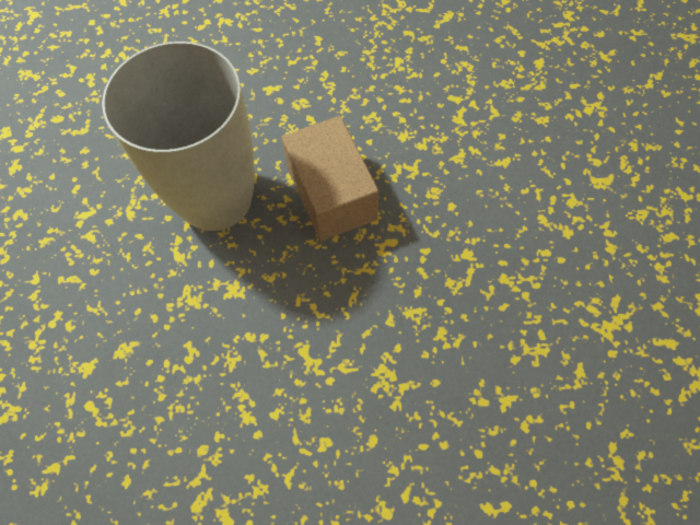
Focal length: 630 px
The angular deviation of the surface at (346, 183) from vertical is 90°.
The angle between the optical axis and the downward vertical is 24°.
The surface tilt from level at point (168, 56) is 90°.
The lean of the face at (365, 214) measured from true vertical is 0°.
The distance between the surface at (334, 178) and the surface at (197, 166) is 10.7 cm.
